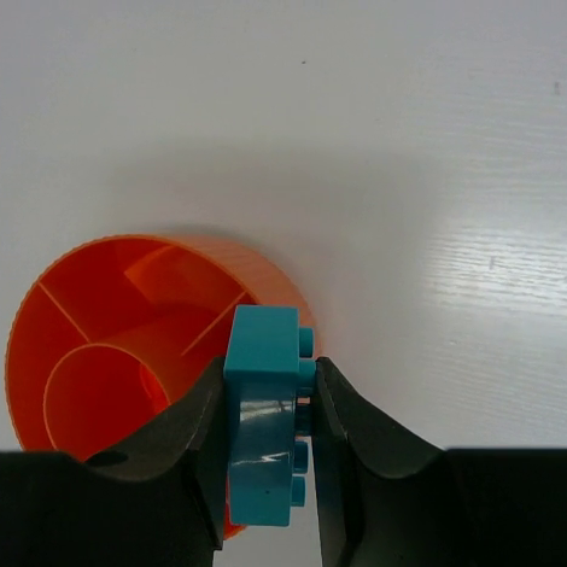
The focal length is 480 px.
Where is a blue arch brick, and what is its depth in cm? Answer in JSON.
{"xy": [269, 368], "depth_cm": 12.2}
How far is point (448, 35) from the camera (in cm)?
24.9
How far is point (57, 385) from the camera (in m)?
0.20
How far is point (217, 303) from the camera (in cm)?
27.8
